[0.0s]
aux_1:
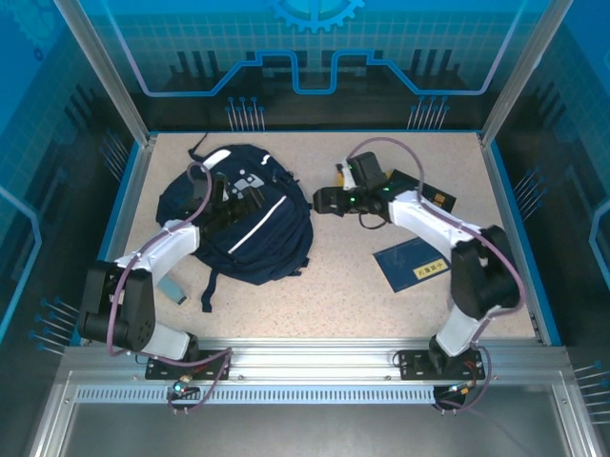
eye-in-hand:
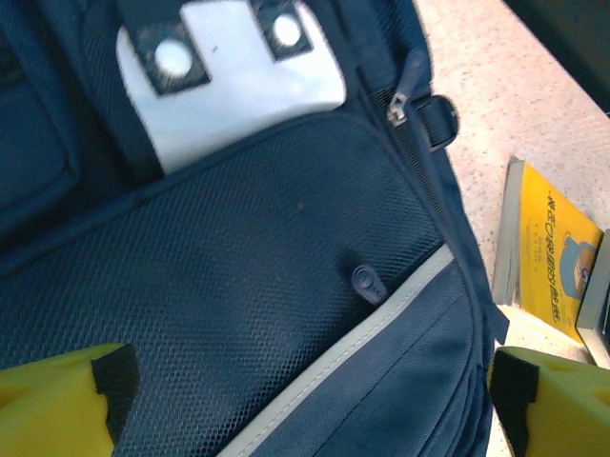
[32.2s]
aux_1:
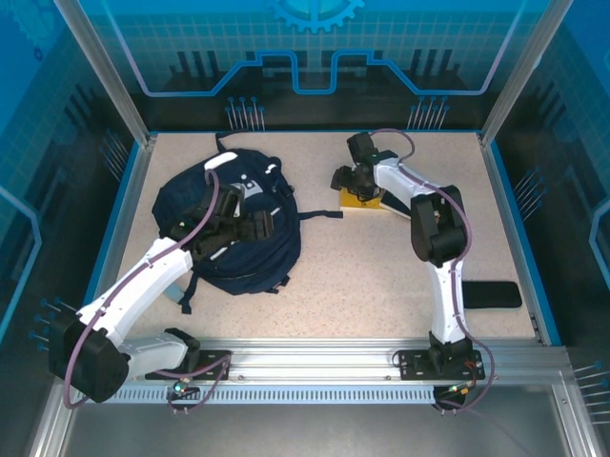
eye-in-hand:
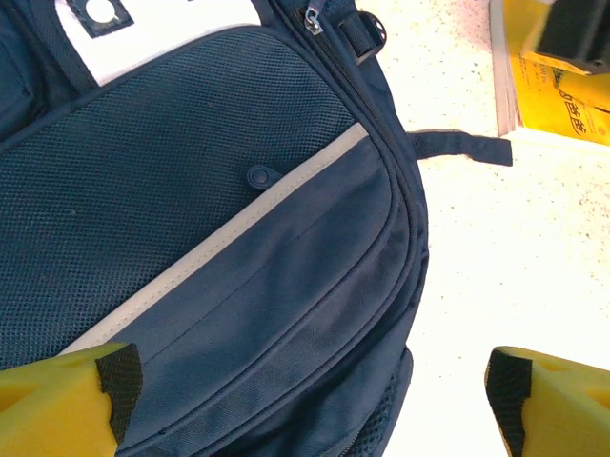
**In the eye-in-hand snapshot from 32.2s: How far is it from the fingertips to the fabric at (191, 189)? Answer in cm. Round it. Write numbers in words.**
Twelve centimetres

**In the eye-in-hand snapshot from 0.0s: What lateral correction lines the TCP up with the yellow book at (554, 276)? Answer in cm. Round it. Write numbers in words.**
Right: twenty-three centimetres

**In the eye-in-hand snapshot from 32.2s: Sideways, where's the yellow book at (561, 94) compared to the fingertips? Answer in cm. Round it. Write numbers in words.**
Right: twenty-three centimetres

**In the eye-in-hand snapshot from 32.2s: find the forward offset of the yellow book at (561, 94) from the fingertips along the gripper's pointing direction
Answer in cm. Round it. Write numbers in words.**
Twenty-nine centimetres

